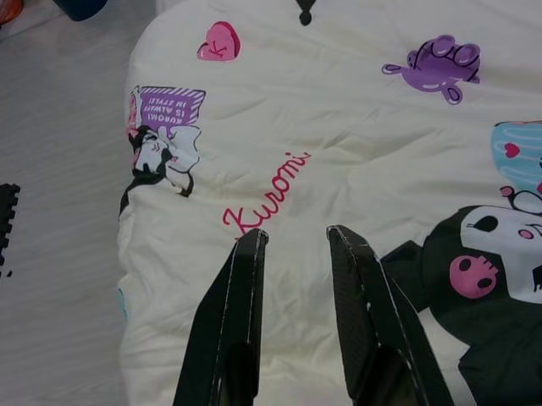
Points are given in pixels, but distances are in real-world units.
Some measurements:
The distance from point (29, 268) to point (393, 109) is 1.090 m.
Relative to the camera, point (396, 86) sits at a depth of 0.409 m.
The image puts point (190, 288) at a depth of 0.364 m.
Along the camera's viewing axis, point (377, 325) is 0.069 m out.
